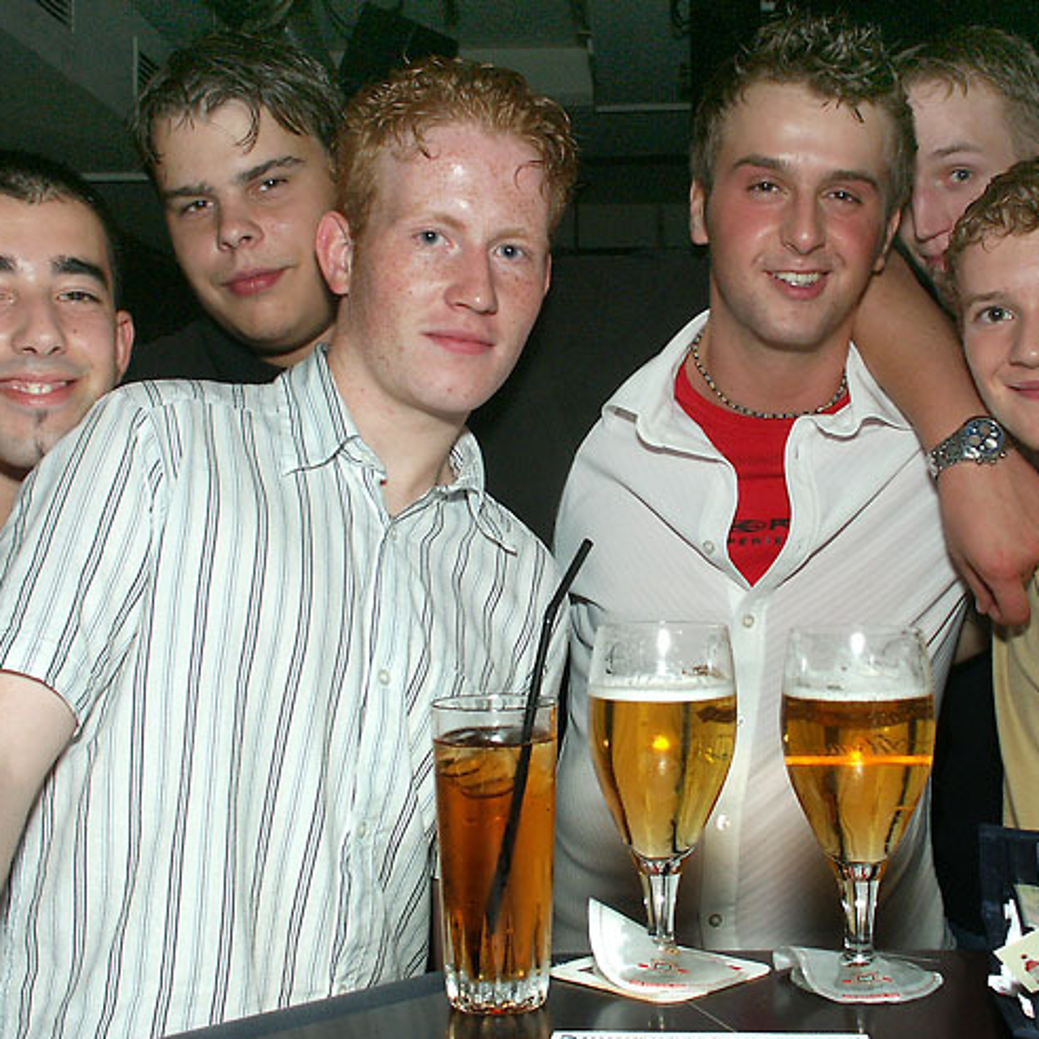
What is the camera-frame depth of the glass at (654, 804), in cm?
100.0
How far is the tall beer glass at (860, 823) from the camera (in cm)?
97.2
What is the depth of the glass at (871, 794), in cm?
97.2
